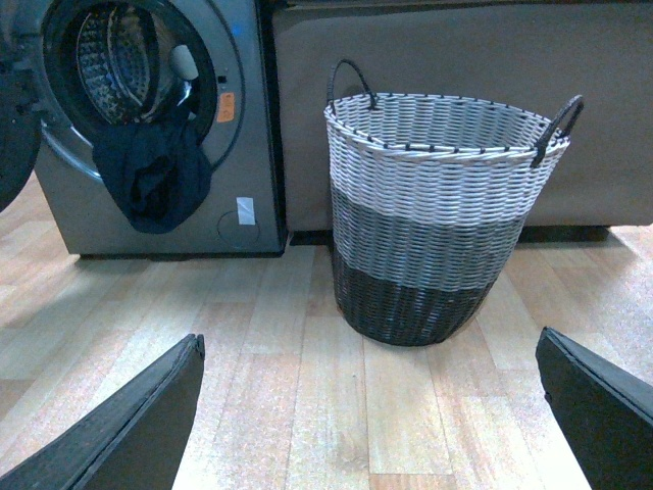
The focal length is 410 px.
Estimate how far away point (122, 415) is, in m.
0.072
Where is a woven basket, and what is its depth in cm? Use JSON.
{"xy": [439, 176], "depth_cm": 61.9}
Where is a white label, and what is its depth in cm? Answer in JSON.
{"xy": [246, 203], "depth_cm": 101.6}
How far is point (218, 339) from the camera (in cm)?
86.4
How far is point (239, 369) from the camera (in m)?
0.789
